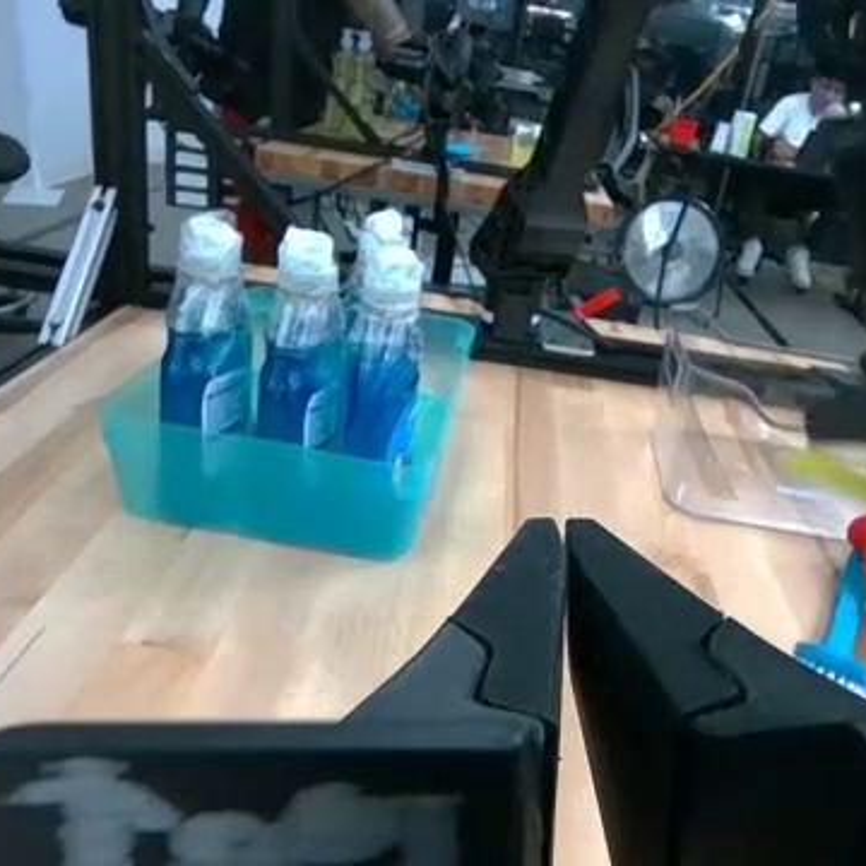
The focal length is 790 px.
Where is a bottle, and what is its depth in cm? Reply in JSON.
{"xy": [301, 405], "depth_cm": 41.3}
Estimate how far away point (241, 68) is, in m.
1.699
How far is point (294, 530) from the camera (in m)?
0.443
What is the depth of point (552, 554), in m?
0.093
